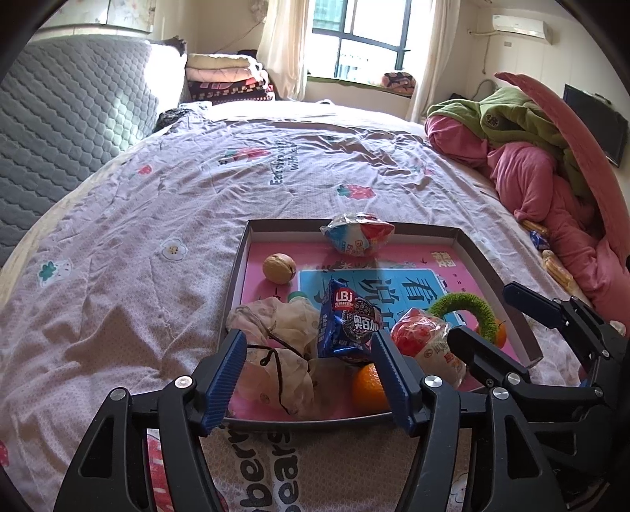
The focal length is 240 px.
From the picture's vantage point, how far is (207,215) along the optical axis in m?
0.315

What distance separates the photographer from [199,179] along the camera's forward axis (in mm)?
388

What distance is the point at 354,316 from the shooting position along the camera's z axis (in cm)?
16.9

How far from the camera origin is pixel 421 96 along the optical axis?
2.018 metres

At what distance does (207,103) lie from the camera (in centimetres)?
107.1

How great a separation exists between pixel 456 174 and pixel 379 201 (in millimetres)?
330

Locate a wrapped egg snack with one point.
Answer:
[356,233]

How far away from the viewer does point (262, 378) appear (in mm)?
142

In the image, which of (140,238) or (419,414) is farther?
(140,238)

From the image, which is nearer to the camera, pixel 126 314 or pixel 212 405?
pixel 212 405

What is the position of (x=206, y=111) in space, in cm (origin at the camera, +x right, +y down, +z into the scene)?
(-56.3, -85.4, 101.4)

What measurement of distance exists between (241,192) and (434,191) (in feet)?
1.302

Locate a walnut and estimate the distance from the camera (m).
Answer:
(278, 268), 0.232 m

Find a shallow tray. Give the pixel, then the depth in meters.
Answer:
[236,276], 0.224 meters

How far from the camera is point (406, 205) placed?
41.1 centimetres

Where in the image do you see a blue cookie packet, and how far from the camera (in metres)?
(349, 327), 0.160 metres

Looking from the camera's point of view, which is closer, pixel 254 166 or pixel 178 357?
pixel 178 357

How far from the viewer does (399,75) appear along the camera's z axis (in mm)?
1979

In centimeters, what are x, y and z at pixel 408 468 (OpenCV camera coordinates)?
(7.1, 14.5, 12.4)

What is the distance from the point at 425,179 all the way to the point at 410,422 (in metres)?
0.558

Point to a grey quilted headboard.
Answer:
(71, 118)

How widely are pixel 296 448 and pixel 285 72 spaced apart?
2.615 metres

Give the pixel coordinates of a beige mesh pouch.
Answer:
(276, 347)
